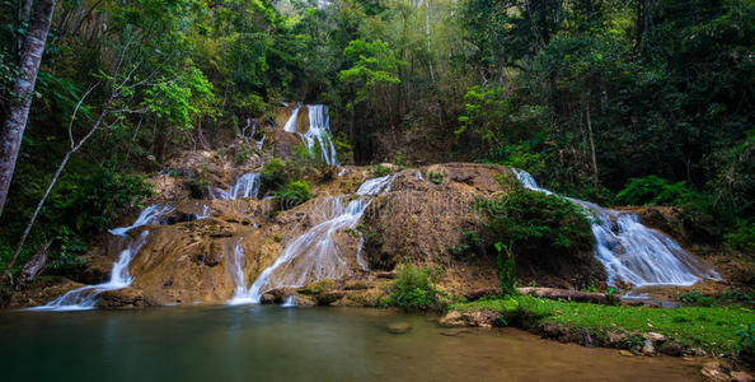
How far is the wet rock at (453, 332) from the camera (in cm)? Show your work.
Opposite edges: (439, 332), (470, 332)
Physical span ~ 39.8 cm
Apparent span = 470 - 439 = 31 px
Focal length ~ 330 px
Distance = focal length * physical span / apparent span = 330 * 39.8 / 31 = 423.7 cm
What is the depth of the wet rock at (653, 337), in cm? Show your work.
Opposite edges: (642, 335), (666, 339)
Physical span ~ 25.5 cm
Apparent span = sqrt((666 - 642)**2 + (339 - 335)**2) = 24 px
Distance = focal length * physical span / apparent span = 330 * 25.5 / 24 = 350.6 cm
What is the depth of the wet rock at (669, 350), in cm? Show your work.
Opposite edges: (660, 347), (682, 351)
Physical span ~ 22.0 cm
Apparent span = sqrt((682 - 660)**2 + (351 - 347)**2) = 22 px
Distance = focal length * physical span / apparent span = 330 * 22.0 / 22 = 330.0 cm
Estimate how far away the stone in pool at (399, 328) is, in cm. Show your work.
Opposite edges: (386, 328), (412, 327)
Physical span ~ 36.5 cm
Apparent span = sqrt((412 - 386)**2 + (328 - 327)**2) = 26 px
Distance = focal length * physical span / apparent span = 330 * 36.5 / 26 = 463.3 cm
